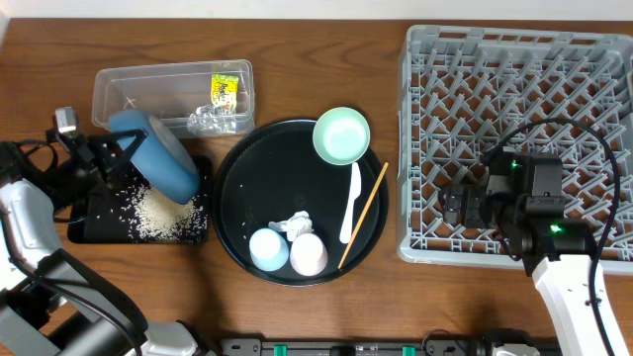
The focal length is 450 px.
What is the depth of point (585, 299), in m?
0.48
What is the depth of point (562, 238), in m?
0.53
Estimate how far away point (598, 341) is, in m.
0.45
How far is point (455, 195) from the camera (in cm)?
71.7
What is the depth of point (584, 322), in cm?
46.7
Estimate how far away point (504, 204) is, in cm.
65.6
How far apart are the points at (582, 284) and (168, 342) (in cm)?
52.2
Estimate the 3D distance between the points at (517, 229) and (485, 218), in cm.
13.5
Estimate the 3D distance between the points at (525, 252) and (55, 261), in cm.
51.8
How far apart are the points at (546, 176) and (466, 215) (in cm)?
15.2
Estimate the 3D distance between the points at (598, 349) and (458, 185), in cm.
31.6
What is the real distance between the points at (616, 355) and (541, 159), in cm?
23.9
